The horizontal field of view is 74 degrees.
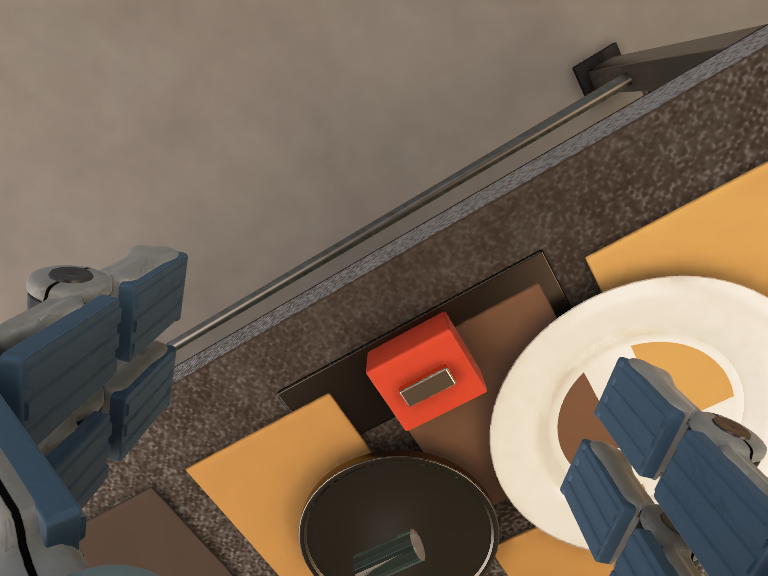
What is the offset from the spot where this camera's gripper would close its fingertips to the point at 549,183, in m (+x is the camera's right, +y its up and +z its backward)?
(0.116, 0.100, -0.215)

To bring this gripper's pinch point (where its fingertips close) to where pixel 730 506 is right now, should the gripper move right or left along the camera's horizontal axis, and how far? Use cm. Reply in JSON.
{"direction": "right", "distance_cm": 6.3}

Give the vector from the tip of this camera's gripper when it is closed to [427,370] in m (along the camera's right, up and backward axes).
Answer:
(0.030, -0.034, -0.224)

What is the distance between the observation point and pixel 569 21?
100.4 cm

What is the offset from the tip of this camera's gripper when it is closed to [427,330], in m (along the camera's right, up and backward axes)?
(0.031, -0.005, -0.229)

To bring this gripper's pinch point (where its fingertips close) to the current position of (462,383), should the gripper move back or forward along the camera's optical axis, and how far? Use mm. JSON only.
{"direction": "forward", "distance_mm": 227}

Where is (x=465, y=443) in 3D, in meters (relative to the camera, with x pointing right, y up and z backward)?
(0.069, -0.131, -0.431)

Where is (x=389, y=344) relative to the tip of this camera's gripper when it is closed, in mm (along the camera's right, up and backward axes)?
(3, -17, -245)

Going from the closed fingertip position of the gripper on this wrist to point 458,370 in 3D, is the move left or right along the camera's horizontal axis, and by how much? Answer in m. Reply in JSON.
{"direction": "right", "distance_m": 0.053}

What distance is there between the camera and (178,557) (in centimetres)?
47.8

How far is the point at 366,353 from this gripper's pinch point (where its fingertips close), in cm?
26.1

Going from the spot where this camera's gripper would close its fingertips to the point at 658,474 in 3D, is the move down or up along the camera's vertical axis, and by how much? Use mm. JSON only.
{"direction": "down", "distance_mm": 19}

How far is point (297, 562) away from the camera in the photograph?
478mm

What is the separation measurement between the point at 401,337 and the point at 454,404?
0.064 m

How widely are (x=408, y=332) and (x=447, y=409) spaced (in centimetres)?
6.4

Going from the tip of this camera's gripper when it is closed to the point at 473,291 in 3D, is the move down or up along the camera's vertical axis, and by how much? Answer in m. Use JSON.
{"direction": "up", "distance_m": 0.024}

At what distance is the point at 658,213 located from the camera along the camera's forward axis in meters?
0.368

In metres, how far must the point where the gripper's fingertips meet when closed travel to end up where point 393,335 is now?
0.254

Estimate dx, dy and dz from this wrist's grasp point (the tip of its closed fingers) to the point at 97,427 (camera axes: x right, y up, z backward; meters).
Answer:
(-0.062, -0.003, 0.039)

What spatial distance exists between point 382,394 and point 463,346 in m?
0.070
